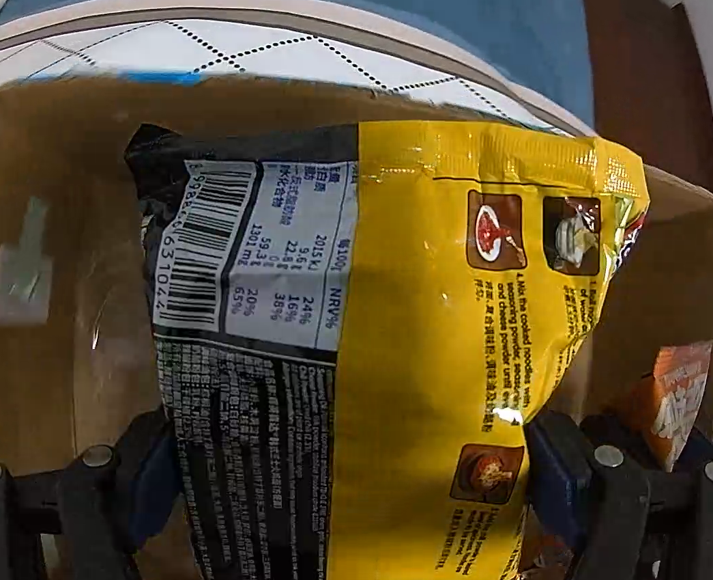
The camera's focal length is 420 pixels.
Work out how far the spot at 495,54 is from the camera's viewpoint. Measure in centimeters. 57 centimeters
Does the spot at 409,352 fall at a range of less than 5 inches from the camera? yes
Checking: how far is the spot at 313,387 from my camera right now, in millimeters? 83 millimeters
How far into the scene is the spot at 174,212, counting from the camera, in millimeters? 89 millimeters
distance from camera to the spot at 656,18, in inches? 47 inches
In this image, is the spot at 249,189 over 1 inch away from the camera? yes
